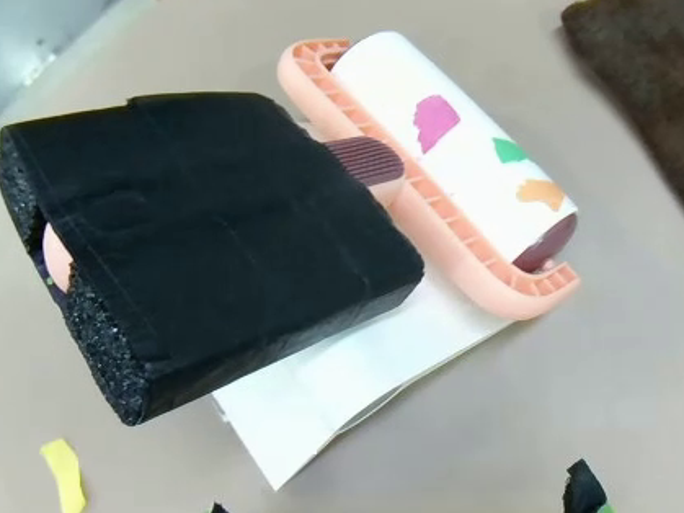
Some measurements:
Give the depth of the pink lint roller located at (433, 165) relative to the camera.
[A] 20 centimeters
[B] 42 centimeters
[C] 29 centimeters
[D] 14 centimeters
A
Measure the straight-line distance from the pink lint roller located at (433, 165) to point (144, 365).
[A] 13 centimeters
[B] 6 centimeters
A
camera to point (35, 162) distance pls
[A] 12 centimeters
[B] 8 centimeters
A
